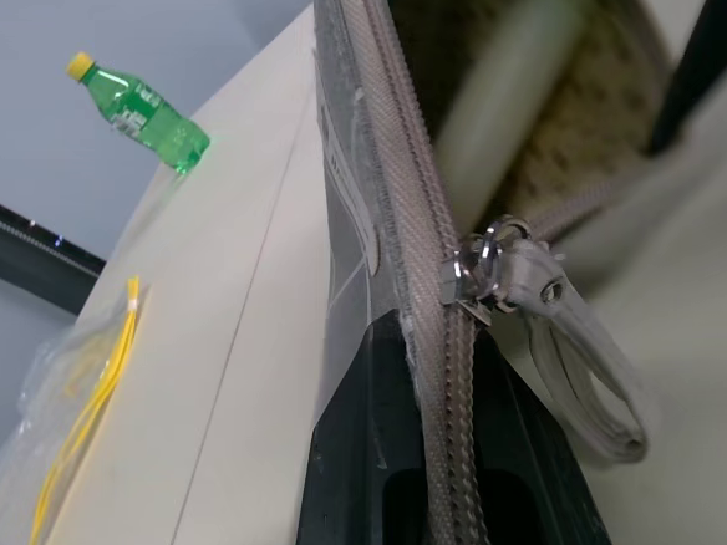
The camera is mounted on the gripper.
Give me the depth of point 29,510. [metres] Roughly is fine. 0.37 m
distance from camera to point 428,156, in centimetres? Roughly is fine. 8 cm
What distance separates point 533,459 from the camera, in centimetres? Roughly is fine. 6 cm
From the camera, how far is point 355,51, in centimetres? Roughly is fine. 9 cm
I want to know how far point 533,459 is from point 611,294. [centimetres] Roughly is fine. 9 cm
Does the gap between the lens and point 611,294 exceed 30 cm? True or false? False
